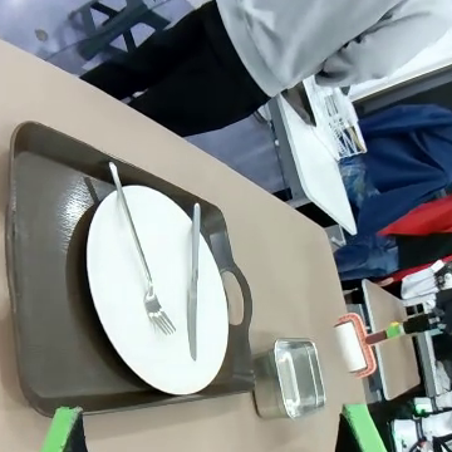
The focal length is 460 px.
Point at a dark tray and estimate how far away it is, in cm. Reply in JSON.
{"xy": [69, 364], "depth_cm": 41.0}
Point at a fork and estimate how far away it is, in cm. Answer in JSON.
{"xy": [158, 318], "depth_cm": 52.1}
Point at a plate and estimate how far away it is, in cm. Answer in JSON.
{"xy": [155, 355], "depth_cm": 50.1}
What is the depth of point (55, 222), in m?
0.44
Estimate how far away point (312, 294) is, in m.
1.05
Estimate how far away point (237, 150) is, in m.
3.04
